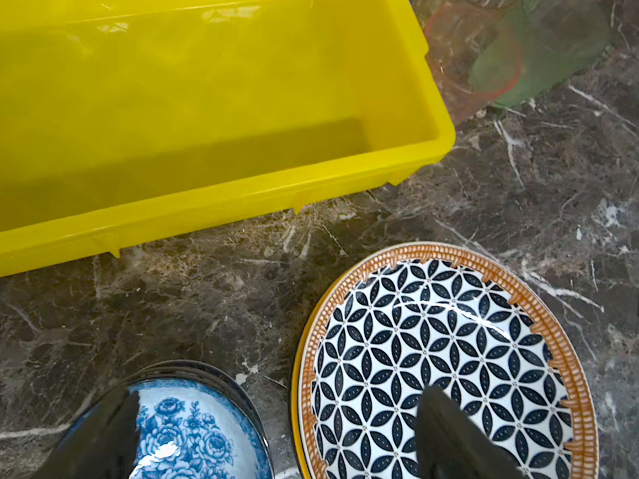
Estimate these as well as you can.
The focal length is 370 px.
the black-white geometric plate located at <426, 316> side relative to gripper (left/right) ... Right.
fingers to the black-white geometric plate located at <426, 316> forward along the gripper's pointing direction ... 0.16 m.
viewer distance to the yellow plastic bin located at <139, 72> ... 0.35 m.
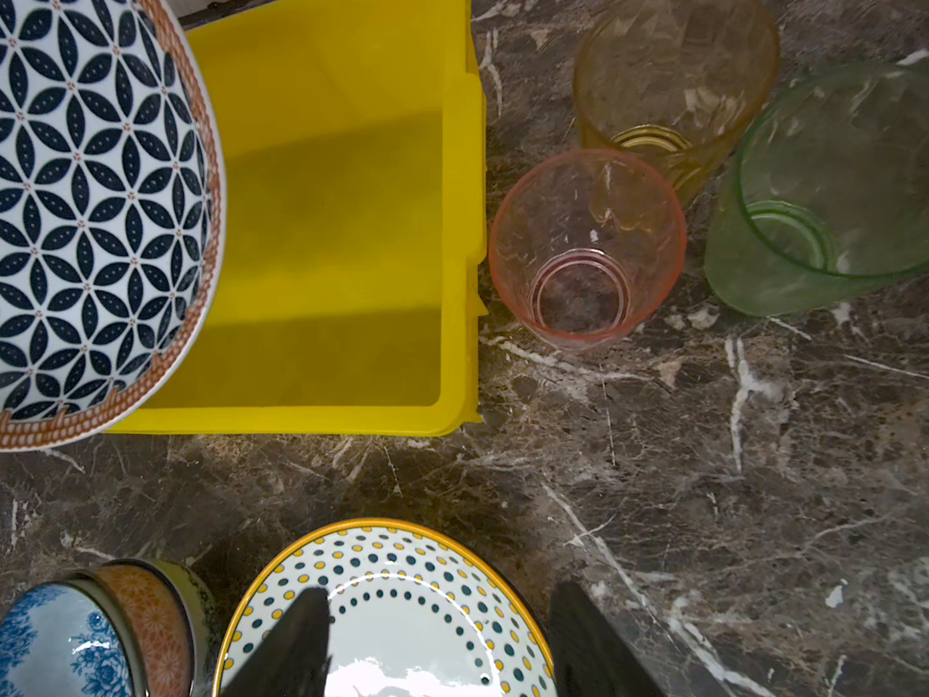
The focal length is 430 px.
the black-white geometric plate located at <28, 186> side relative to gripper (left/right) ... Left.
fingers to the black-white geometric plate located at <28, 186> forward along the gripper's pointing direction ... 0.12 m.
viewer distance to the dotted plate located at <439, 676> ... 0.25 m.
